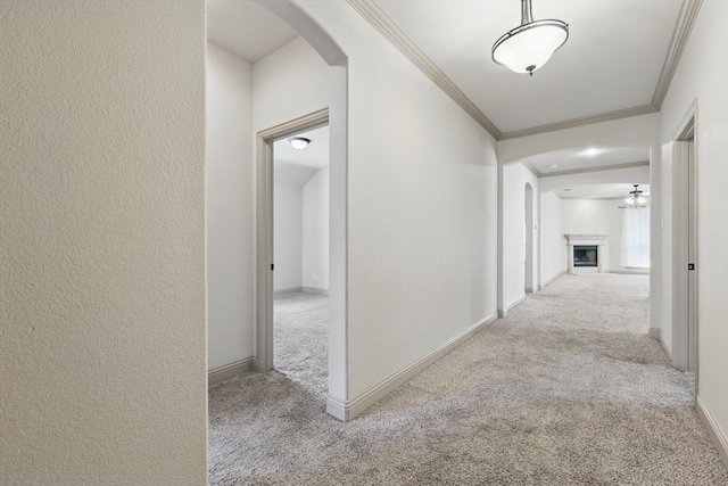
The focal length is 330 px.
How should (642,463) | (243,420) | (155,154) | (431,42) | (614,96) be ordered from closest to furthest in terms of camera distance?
(155,154)
(642,463)
(243,420)
(431,42)
(614,96)

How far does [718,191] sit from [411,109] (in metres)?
1.93

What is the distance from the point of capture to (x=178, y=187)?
3.90 ft

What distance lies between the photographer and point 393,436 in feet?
6.15

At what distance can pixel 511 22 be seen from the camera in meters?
2.35

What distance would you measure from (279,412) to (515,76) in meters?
3.45

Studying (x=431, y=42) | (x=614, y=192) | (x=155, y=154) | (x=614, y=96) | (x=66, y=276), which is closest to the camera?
(x=66, y=276)

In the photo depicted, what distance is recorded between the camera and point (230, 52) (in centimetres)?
272

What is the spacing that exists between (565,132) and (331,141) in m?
3.61

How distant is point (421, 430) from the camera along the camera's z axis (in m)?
1.93

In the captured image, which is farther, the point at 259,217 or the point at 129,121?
the point at 259,217

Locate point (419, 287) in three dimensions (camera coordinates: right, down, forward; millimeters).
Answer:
(462, 371, 2801)

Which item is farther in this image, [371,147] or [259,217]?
[259,217]

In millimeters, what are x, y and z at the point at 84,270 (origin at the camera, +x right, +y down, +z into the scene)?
(-817, 80, 979)

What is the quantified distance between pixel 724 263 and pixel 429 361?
6.53ft

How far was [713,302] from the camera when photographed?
1886 millimetres

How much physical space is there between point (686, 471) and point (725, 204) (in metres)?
1.32

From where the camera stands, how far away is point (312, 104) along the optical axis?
2545 mm

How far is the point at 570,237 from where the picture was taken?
1092 cm

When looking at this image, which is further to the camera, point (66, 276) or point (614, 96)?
point (614, 96)

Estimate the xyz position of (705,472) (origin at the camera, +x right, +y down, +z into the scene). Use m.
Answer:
(1.61, 1.08, 1.58)

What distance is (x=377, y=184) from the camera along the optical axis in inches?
90.1

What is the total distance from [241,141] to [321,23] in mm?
1287
